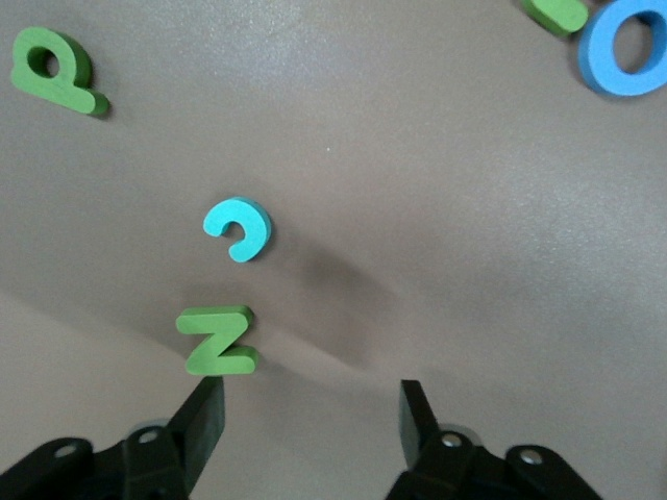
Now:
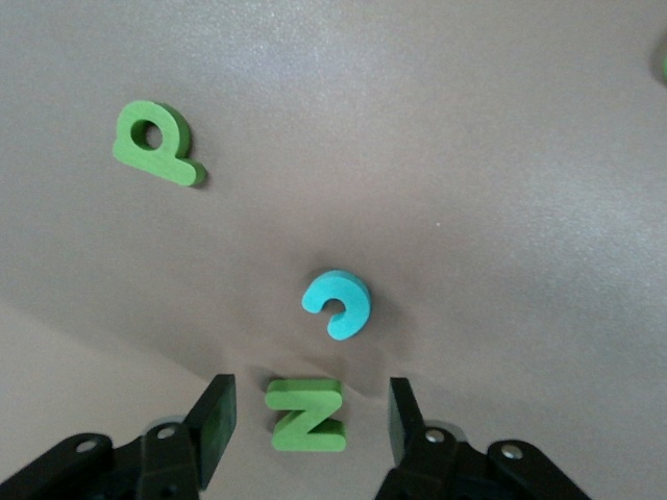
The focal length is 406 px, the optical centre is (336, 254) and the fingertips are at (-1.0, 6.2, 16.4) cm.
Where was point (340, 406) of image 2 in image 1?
[247, 328]
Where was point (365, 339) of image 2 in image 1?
[267, 263]
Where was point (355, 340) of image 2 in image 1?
[260, 265]
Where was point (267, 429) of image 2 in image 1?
[182, 356]
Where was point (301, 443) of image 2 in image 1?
[213, 366]
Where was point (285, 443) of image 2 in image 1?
[198, 367]
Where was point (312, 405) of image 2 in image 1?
[220, 328]
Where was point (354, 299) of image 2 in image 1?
[253, 223]
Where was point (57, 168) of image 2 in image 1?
out of view
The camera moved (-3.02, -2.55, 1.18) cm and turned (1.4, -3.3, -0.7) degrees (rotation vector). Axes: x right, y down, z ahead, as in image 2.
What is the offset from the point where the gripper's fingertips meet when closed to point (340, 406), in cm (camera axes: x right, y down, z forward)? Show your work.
In image 1: (247, 328)
Lens distortion: small
With the camera's turn undone = (247, 328) rotated by (-1.4, 3.3, 0.7) degrees = (270, 336)
Shift in x = 270 - 340 = -70 px
Pixels from centre = 270 - 336 = -66 px
Depth = (focal length * move right - pixels from centre * move ahead) / shift = (406 * (-3.02) - (-66) * 1.18) / (-70) = (-1226.12 - (-77.88)) / (-70) = -1148.24 / (-70) = 16.4 cm
Right of the camera = (x - centre x) * depth / focal length = (340 - 336) * 16.4 / 406 = 0.2 cm
Down from the camera = (y - centre y) * depth / focal length = (406 - 254) * 16.4 / 406 = 6.1 cm
From the fingertips = (right, down, depth) - fingertips = (0.2, 6.1, 16.4) - (-1.0, 6.2, 16.4) = (1.2, -0.1, 0.0) cm
If I closed now, would that point be between the fingertips? yes
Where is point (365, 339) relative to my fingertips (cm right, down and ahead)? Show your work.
In image 1: (267, 263)
Lens distortion: small
With the camera's turn undone = (267, 263) rotated by (-1.4, 3.3, 0.7) degrees = (291, 272)
Shift in x = 291 - 365 = -74 px
Pixels from centre = 291 - 336 = -45 px
Depth = (focal length * move right - pixels from centre * move ahead) / shift = (406 * (-3.02) - (-45) * 1.18) / (-74) = (-1226.12 - (-53.1)) / (-74) = -1173.02 / (-74) = 15.9 cm
Right of the camera = (x - centre x) * depth / focal length = (365 - 336) * 15.9 / 406 = 1.1 cm
Down from the camera = (y - centre y) * depth / focal length = (339 - 254) * 15.9 / 406 = 3.3 cm
From the fingertips = (right, down, depth) - fingertips = (1.1, 3.3, 15.9) - (-1.0, 6.2, 16.4) = (2.1, -2.9, -0.5) cm
If I closed now, would that point be between the fingertips? no
